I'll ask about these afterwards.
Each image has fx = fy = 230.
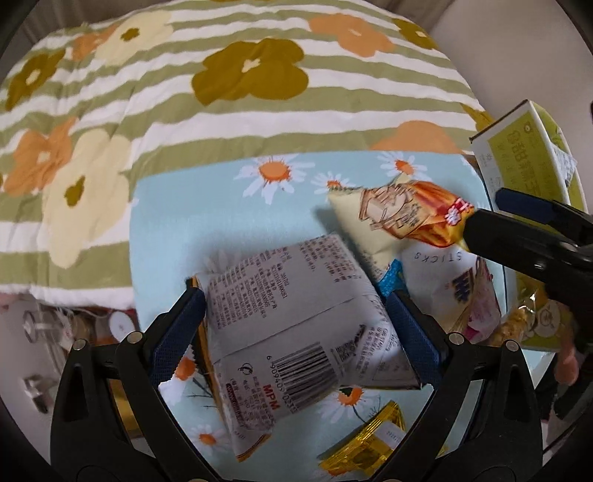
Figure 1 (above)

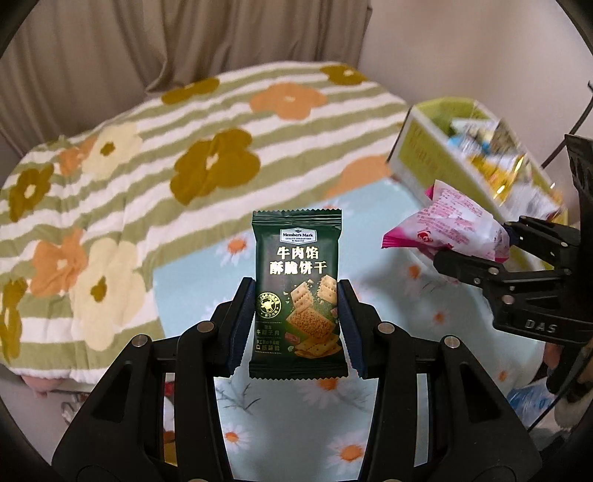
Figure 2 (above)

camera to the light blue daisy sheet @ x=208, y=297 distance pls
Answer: 24.0 cm
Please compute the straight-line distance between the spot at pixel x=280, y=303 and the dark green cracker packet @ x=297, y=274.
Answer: 1.8 cm
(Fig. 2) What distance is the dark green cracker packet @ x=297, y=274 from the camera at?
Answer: 12.2 cm
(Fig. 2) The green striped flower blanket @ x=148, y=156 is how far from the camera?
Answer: 60.2 cm
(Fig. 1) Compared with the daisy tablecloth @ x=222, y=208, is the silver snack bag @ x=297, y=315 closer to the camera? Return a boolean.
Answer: true
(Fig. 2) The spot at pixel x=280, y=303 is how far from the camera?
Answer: 11.6 cm
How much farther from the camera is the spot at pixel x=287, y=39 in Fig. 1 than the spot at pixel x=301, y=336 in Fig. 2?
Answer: 34.6 cm
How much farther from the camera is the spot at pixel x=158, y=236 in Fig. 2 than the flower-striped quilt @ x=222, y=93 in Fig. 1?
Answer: 6.3 cm
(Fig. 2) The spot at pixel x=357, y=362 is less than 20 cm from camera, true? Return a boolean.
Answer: true
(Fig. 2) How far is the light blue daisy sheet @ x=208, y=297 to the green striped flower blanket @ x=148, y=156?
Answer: 61.1 cm
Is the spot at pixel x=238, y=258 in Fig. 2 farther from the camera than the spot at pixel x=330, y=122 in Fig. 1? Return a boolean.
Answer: false
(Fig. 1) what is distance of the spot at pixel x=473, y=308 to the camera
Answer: 14.0 cm
